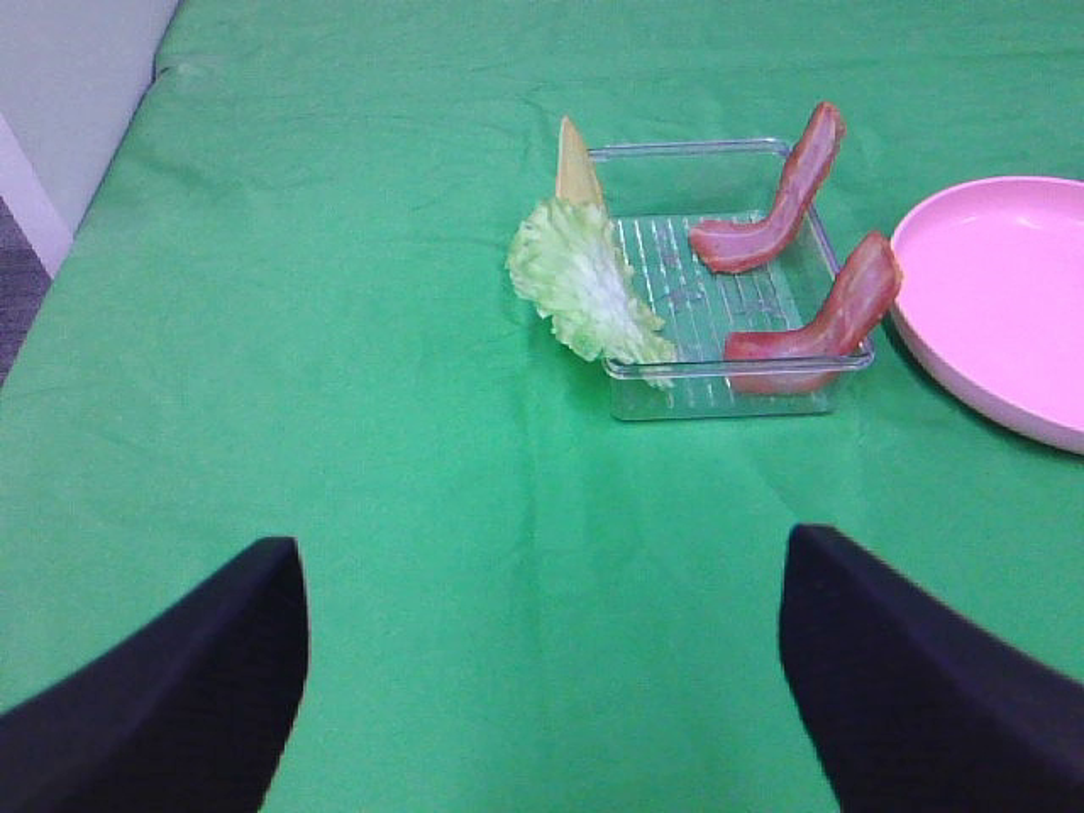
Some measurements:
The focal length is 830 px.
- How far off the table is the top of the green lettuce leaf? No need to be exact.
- 0.07 m
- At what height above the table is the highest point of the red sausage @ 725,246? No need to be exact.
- 0.09 m
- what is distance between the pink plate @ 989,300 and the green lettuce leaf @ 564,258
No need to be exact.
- 0.26 m
